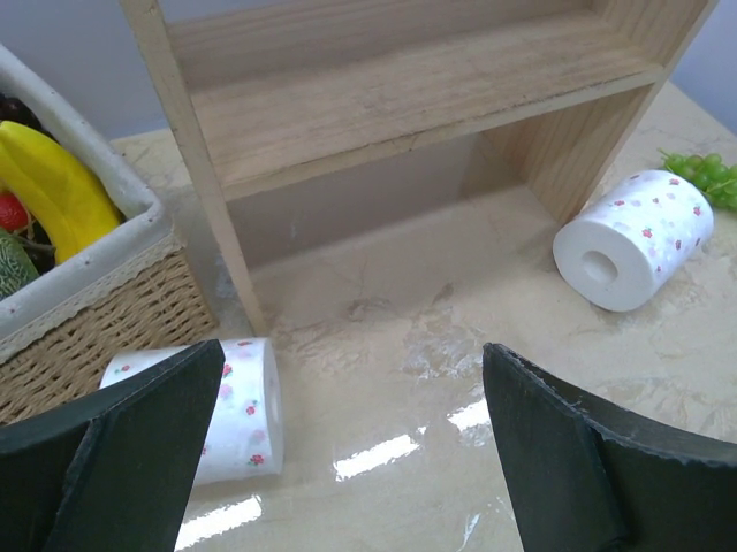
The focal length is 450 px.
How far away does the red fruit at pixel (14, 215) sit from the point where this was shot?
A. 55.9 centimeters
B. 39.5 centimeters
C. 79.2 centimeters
B. 39.5 centimeters
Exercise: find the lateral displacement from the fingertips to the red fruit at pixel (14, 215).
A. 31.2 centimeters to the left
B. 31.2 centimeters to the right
A. 31.2 centimeters to the left
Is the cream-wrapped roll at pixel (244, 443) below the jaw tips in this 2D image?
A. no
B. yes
B. yes
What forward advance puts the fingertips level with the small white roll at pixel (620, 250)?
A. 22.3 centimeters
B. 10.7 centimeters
A. 22.3 centimeters
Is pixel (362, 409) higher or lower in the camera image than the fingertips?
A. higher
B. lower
B. lower
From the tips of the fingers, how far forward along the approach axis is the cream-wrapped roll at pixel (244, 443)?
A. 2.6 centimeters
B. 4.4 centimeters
B. 4.4 centimeters
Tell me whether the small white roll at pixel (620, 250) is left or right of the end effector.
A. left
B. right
B. right
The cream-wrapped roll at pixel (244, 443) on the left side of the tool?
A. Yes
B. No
A. Yes
